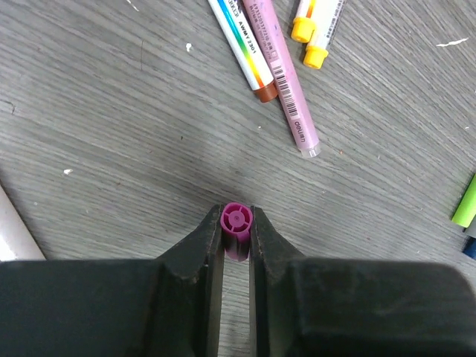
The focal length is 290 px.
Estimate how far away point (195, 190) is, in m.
0.14
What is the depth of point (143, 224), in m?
0.14
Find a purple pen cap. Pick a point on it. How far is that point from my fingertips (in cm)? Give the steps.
Where the fingertips would meet: pixel (233, 212), depth ≈ 14.9 cm
Purple pen cap: pixel (236, 216), depth ≈ 11.1 cm
Forward = object depth − fingertip depth = 11.1 − 14.9 = -3.8 cm
Right of the fingertips ≈ 0.2 cm
Down from the fingertips ≈ -0.3 cm
Distance = √(forward² + right² + down²) = √((-3.8)² + 0.2² + (-0.3)²) = 3.8 cm
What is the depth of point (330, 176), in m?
0.17
